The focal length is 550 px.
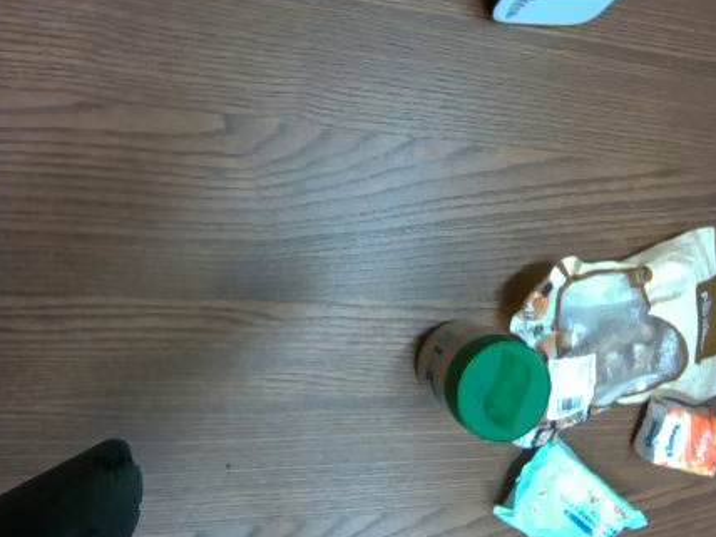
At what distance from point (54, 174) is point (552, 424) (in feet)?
1.263

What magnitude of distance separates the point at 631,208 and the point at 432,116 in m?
0.189

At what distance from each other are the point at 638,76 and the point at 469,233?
0.654 feet

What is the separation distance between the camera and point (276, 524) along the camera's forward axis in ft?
1.290

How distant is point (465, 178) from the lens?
406 millimetres

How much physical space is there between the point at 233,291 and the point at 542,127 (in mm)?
264

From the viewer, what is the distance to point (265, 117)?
0.376m

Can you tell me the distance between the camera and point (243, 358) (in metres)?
0.382

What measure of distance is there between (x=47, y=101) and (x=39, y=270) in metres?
0.103

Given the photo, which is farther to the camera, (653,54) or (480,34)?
(653,54)

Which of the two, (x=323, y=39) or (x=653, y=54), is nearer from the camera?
(x=323, y=39)

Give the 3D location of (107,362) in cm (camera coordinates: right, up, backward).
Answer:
(-15.9, -6.1, -36.6)

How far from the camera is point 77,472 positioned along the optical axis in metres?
0.085

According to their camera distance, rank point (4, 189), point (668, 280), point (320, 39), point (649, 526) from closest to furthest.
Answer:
point (4, 189), point (320, 39), point (668, 280), point (649, 526)

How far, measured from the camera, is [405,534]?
16.25 inches

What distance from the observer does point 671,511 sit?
0.462 m

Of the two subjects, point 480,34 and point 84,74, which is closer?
point 84,74

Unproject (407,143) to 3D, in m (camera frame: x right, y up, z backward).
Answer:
(0.037, 0.091, -0.396)

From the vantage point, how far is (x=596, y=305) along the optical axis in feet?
1.326

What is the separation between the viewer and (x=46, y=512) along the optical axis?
0.076 m

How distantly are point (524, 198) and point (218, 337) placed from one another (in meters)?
0.249

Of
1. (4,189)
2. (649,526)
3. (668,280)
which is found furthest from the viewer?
(649,526)

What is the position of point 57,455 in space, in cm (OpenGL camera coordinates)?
(-19.1, -12.0, -36.5)
